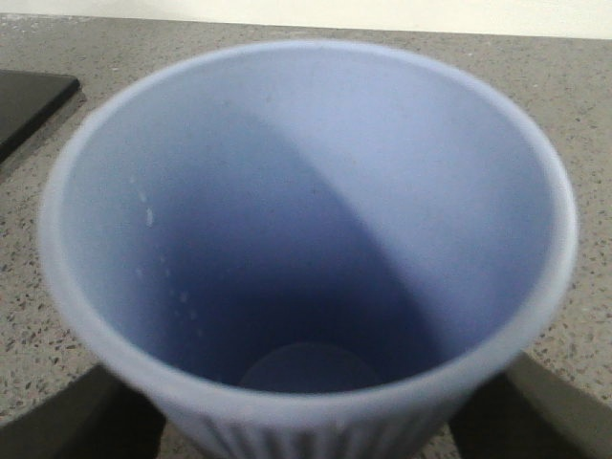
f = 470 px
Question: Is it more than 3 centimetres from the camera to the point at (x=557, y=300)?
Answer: Yes

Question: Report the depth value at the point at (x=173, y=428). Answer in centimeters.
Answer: Roughly 9.2 centimetres from the viewpoint.

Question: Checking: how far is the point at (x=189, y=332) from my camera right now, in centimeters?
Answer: 10.9 centimetres, roughly.

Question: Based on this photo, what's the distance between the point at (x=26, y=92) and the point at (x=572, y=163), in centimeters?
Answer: Best guess: 32.0 centimetres.

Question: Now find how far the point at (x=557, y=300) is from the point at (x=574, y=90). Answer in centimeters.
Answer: It's about 26.3 centimetres.

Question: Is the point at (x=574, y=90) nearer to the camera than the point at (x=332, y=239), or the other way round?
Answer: It's the point at (x=332, y=239).

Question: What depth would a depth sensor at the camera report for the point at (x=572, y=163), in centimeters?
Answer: Maybe 23.2 centimetres.

